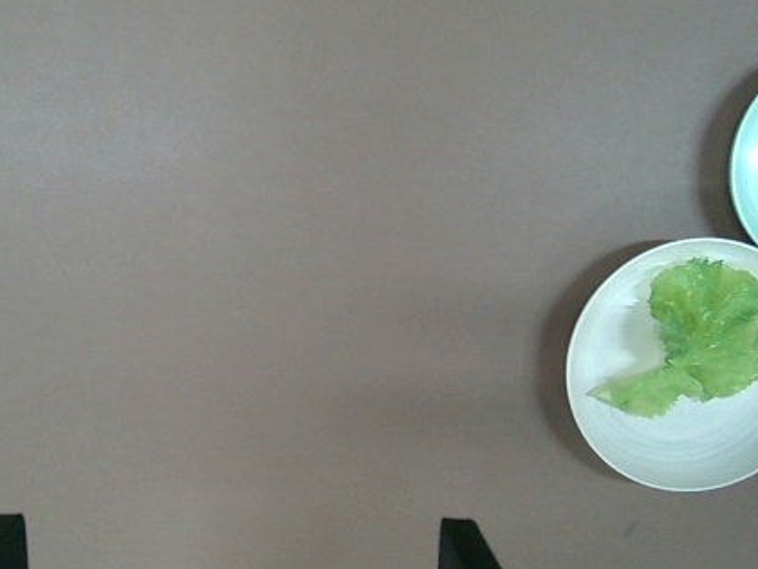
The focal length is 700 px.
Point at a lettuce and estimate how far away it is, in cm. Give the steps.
Position in the image: (706, 304)
Endpoints: (658, 415), (740, 270)
Size in the image = sqrt((740 - 658)^2 + (415 - 270)^2) = 167 px
Physical size: about 14.5 cm
Depth = focal length * physical size / size in the image = 700 * 14.5 / 167 = 60.8 cm
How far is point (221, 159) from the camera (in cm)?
61.6
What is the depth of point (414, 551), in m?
0.66
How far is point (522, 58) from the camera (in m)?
0.60
